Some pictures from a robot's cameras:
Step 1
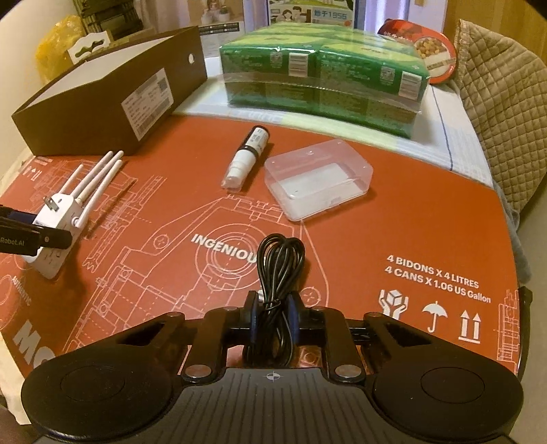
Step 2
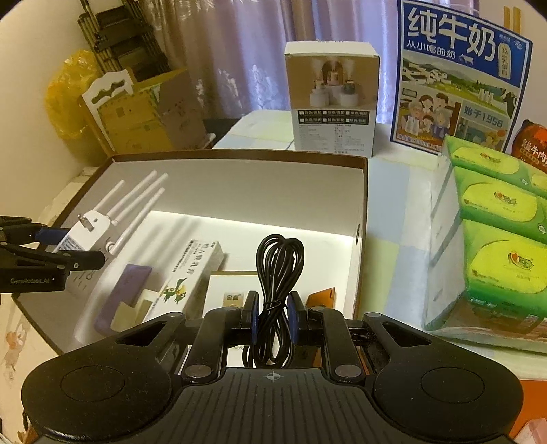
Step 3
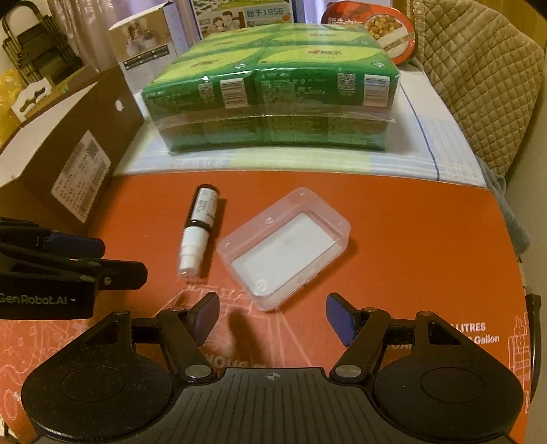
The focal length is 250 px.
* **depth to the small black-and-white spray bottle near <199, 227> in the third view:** 20.6 cm.
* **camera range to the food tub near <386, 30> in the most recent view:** 33.1 cm.
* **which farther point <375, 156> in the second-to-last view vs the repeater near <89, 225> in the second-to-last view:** Point <375, 156> in the second-to-last view.
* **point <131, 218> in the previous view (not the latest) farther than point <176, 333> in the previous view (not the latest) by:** 17.2 cm.
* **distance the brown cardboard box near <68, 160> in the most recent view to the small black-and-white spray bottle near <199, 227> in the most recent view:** 19.3 cm.
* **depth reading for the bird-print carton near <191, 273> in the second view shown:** 25.9 cm.
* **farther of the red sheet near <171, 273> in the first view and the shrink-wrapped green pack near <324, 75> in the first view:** The shrink-wrapped green pack.
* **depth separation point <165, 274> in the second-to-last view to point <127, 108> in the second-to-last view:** 54.5 cm.
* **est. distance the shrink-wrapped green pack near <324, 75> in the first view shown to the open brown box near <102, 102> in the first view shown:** 26.5 cm.
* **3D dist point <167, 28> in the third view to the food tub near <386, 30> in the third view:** 43.0 cm.
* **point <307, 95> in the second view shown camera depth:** 33.2 cm.
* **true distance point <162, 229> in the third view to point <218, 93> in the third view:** 14.6 cm.
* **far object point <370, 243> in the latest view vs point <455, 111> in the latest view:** Point <455, 111> in the latest view.
